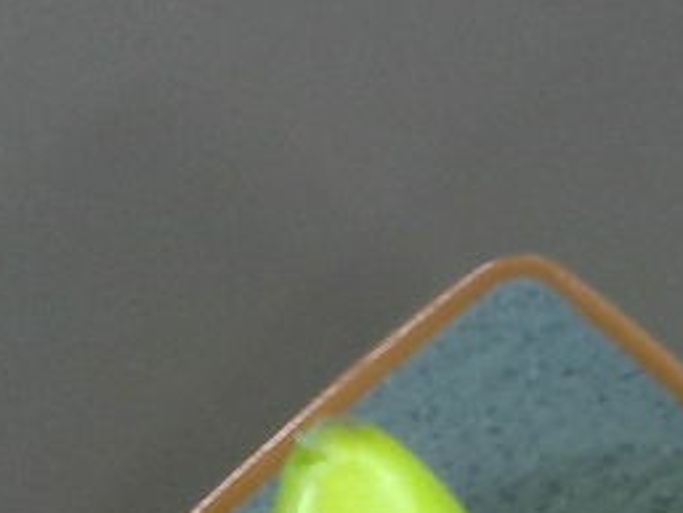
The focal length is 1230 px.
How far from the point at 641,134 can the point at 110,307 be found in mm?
109

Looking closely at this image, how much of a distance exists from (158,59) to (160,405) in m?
0.068

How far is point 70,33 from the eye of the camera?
0.244 m

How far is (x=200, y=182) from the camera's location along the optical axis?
243 mm

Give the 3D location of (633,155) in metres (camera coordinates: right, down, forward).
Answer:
(0.057, -0.019, 0.244)

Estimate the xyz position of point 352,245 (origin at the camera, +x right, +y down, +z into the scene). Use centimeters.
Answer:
(0.2, -0.2, 24.3)

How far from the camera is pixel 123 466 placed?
0.789ft

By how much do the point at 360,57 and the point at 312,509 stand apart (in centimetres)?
11.8

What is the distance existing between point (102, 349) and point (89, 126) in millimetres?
44

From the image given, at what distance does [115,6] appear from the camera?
0.244 m

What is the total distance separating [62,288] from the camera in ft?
0.794

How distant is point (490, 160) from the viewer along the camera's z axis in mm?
244

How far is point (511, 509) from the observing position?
0.186 meters

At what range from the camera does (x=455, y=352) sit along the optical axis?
176 mm

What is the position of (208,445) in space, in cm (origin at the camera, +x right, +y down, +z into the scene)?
(-2.6, 3.7, 24.1)

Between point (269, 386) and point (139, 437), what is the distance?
2.8cm

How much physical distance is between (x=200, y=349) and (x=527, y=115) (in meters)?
0.079

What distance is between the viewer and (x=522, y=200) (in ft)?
0.798
